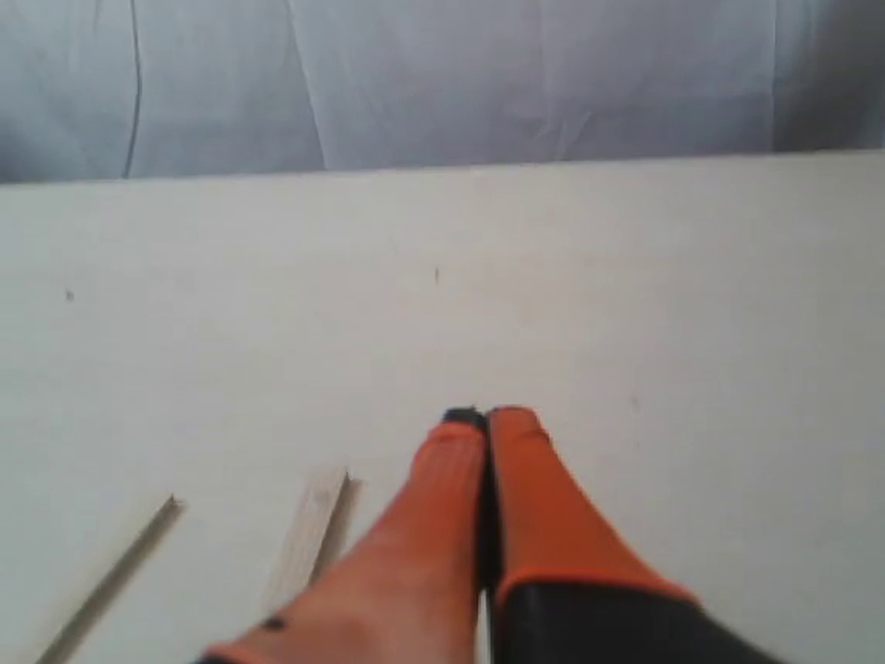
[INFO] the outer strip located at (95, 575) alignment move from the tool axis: 171 millimeters left; 174 millimeters down
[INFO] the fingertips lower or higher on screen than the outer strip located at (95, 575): higher
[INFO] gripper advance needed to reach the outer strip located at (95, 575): 168 millimeters
